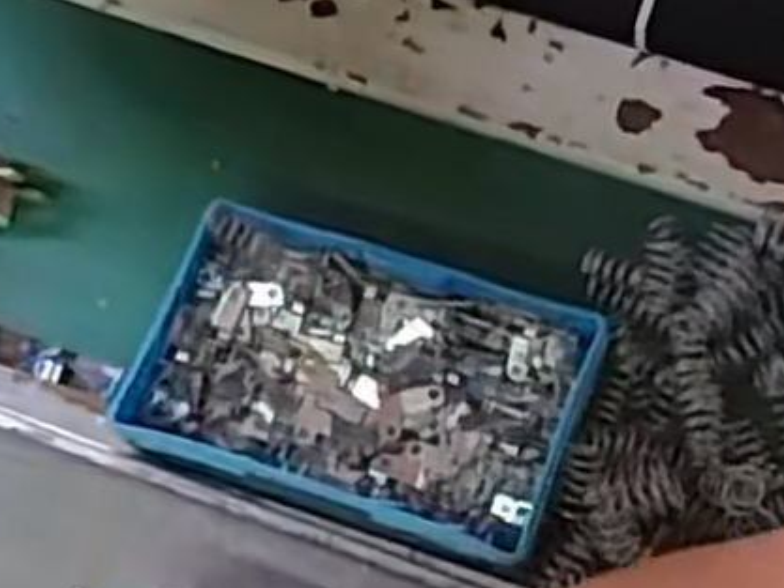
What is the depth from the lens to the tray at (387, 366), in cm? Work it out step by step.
Edge pixels: (152, 321), (564, 461)
Real size parallel to the image plane ~ 11.7 cm
Apparent size = sqrt((564 - 152)**2 + (461 - 321)**2) = 435 px
Focal length ~ 1330 px
Depth = focal length * real size / apparent size = 1330 * 11.7 / 435 = 35.8 cm
